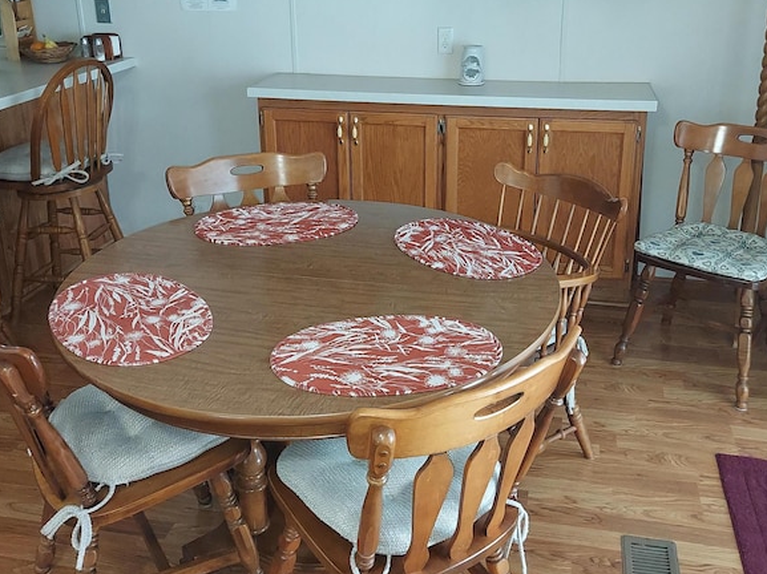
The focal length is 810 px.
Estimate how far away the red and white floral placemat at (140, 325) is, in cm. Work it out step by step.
Opposite edges: (47, 319), (213, 319)
Real size ≈ 34.9 cm
Apparent size = 213 − 47 = 166 px
Depth = focal length × real size ÷ apparent size = 810 × 34.9 ÷ 166 = 170.3 cm
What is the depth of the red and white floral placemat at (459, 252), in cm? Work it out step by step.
Opposite edges: (394, 236), (542, 263)
Real size ≈ 38.6 cm
Apparent size = √((542 − 394)² + (263 − 236)²) = 150 px
Depth = focal length × real size ÷ apparent size = 810 × 38.6 ÷ 150 = 208.4 cm
